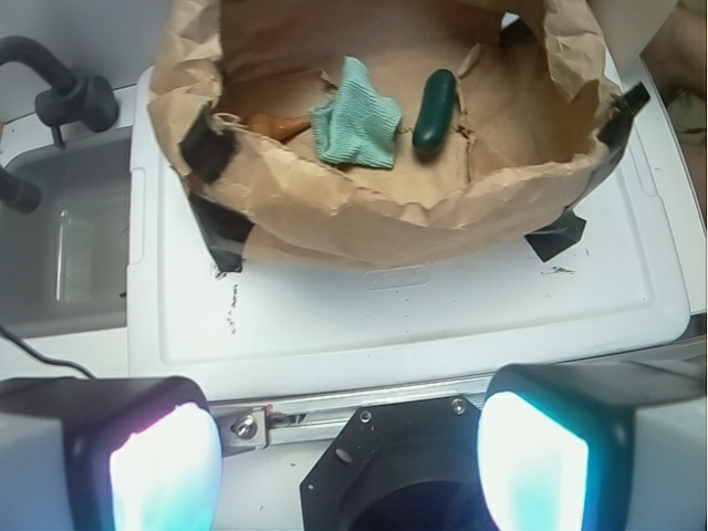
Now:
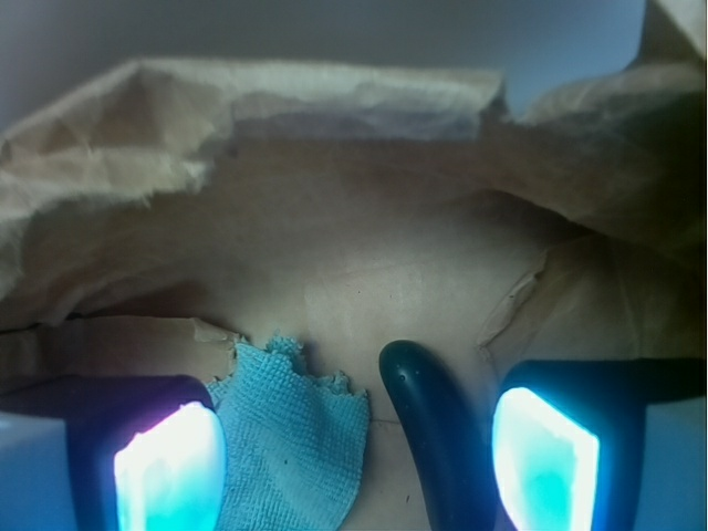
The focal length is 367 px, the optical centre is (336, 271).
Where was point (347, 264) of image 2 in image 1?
[392, 58]
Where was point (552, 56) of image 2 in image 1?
out of view
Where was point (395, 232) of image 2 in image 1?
[416, 44]
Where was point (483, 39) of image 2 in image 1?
out of view
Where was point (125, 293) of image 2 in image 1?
[266, 70]
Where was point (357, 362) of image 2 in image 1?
[398, 99]
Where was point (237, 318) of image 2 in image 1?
[333, 81]
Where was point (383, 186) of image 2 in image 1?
[413, 17]
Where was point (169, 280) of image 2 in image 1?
[295, 63]
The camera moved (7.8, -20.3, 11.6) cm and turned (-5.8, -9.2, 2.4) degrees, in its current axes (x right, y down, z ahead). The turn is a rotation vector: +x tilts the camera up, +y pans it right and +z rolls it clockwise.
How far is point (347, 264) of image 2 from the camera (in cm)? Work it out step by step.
In image 1: (392, 58)
Lens distortion: small
With the camera's turn undone = (392, 58) rotated by (5.8, 9.2, -2.4) degrees = (450, -8)
Shift in y = -8 - 264 = -272 px
Pixels from centre = -8 - 271 = -279 px
Depth = (focal length * move down - pixels from centre * move ahead) / shift = (367 * (-20.3) - (-279) * 11.6) / (-272) = (-7450.1 - (-3236.4)) / (-272) = -4213.7 / (-272) = 15.5 cm
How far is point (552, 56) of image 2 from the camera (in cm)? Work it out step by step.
In image 1: out of view, so can't triangulate
Estimated depth: about 13.2 cm
